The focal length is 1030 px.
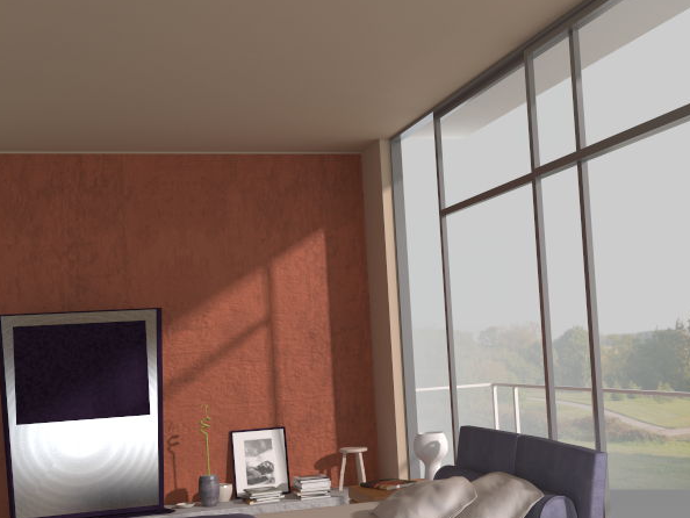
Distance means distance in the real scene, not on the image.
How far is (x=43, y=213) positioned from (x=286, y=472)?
287 centimetres

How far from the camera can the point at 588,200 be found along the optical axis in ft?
17.7

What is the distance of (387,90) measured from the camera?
22.7 feet

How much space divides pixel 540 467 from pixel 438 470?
3.41 ft

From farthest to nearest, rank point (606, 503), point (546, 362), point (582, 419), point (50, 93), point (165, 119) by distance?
point (582, 419) → point (165, 119) → point (50, 93) → point (546, 362) → point (606, 503)

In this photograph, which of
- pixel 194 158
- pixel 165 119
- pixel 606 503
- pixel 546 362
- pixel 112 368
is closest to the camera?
pixel 606 503

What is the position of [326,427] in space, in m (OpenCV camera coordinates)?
(-0.15, 1.44, 8.79)

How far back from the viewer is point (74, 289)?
27.5ft

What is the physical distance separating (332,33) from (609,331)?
19946 millimetres

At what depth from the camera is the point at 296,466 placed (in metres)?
8.69

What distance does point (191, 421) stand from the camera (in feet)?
27.9

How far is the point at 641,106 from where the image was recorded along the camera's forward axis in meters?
24.2

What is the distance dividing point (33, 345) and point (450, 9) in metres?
4.32

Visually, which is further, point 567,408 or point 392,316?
point 567,408

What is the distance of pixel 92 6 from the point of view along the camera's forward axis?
5054 millimetres

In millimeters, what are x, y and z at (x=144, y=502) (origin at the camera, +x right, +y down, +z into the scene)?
(-1519, 1852, 7895)

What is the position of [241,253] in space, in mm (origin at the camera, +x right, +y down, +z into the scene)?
(-870, -41, 8754)

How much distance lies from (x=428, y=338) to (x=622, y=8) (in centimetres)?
2112

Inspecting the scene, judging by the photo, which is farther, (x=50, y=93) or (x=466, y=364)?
(x=466, y=364)

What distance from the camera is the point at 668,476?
2351 centimetres

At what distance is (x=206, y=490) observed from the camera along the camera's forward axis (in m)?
8.09

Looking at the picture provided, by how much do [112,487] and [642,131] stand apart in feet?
16.4

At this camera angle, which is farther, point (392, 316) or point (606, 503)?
point (392, 316)
